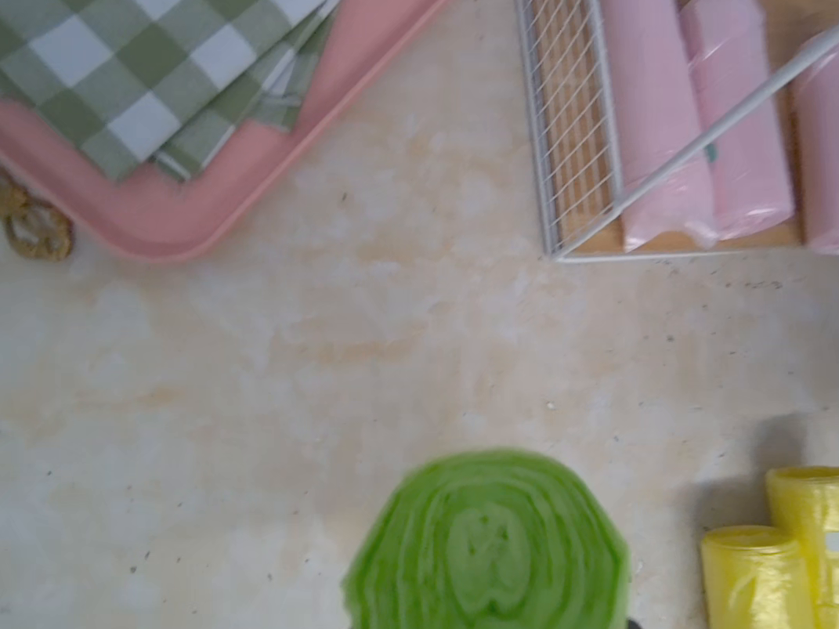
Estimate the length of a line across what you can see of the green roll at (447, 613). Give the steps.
True size ≈ 3.9 cm
Endpoints: (348, 613), (626, 613)
Size in the image = 626 - 348 = 278 px
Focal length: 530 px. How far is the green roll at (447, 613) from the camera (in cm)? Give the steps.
Distance from the camera = focal length * true size / size in the image = 530 * 3.9 / 278 = 7.4 cm
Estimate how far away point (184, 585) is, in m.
0.244
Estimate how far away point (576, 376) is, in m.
0.308
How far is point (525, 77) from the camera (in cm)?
32.1
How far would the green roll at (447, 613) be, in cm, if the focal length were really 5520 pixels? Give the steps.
Distance from the camera = focal length * true size / size in the image = 5520 * 3.9 / 278 = 77.4 cm
